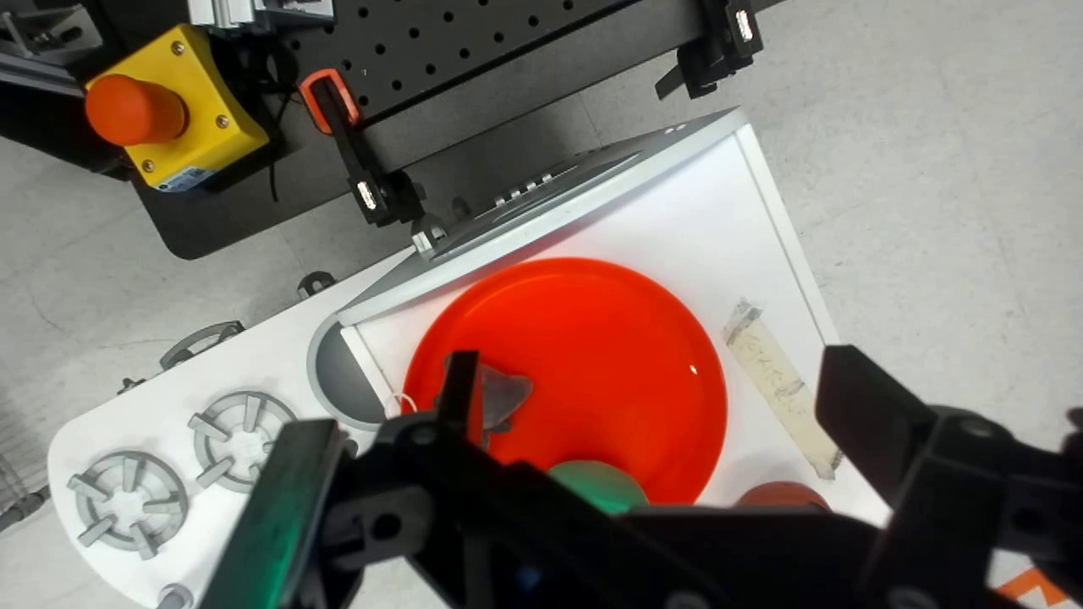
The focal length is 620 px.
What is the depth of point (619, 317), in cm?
34.9
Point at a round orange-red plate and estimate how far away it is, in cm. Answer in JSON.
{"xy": [569, 322], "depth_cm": 35.1}
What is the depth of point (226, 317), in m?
1.187
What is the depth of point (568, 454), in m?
0.366
